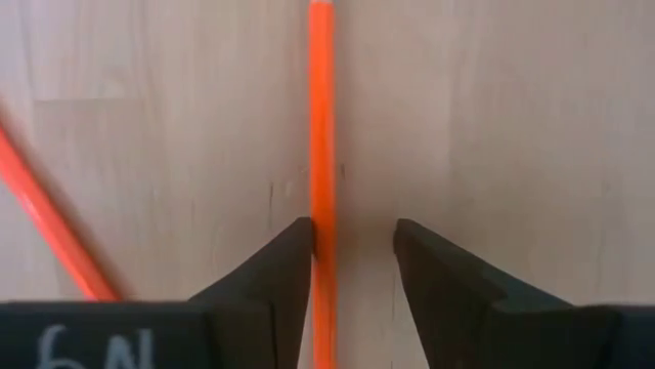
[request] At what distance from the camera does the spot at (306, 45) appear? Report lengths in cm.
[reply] About 10 cm.
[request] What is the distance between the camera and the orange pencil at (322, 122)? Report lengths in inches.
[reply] About 4 in.
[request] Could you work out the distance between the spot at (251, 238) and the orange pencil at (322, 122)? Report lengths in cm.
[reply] About 5 cm.
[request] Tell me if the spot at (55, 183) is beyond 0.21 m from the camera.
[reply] No.
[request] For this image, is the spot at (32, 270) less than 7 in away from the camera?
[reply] Yes.
